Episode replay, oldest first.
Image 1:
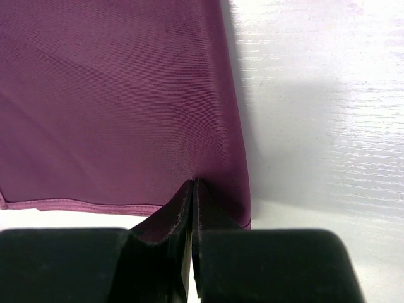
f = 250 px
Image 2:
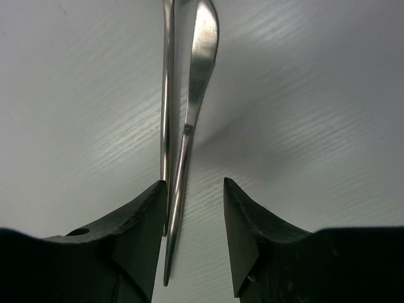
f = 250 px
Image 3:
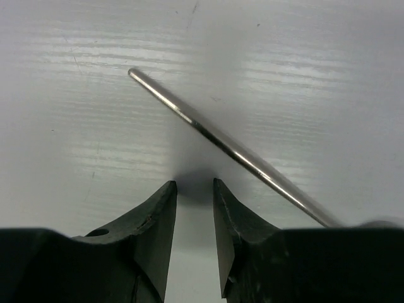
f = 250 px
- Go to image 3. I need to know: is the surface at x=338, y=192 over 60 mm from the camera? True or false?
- true
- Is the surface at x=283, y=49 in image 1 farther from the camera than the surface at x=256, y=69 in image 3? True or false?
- false
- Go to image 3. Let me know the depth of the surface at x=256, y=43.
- about 123 mm
